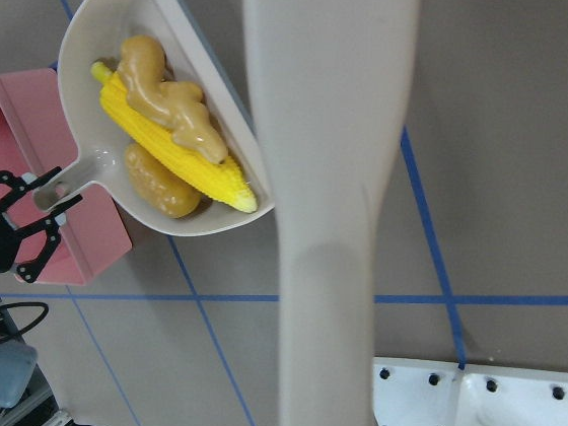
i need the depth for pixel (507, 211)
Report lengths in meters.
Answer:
0.414
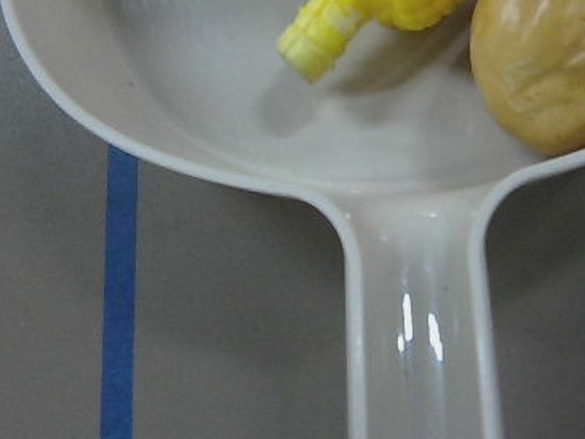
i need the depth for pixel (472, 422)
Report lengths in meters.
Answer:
0.150
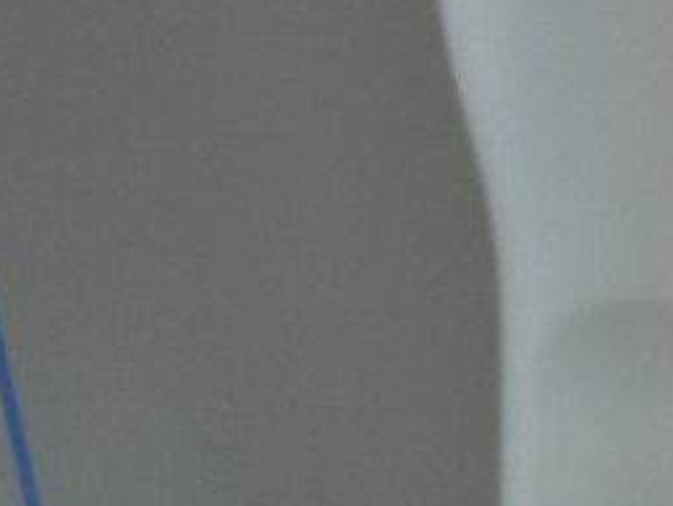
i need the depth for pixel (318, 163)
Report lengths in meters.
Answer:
0.440
